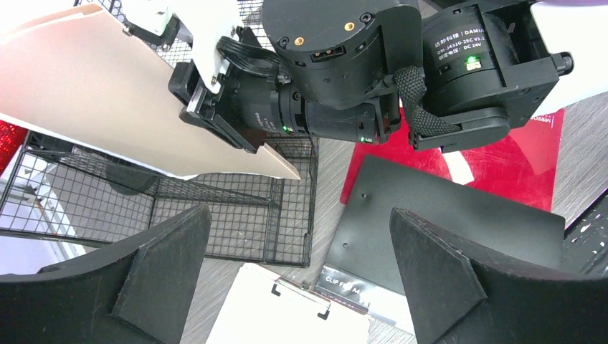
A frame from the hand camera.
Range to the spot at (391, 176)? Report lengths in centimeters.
52

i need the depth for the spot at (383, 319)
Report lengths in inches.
18

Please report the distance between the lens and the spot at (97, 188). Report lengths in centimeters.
60

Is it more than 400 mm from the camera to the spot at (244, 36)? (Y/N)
N

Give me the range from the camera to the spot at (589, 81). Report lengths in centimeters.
17

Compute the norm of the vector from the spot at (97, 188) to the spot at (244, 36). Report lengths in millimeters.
534

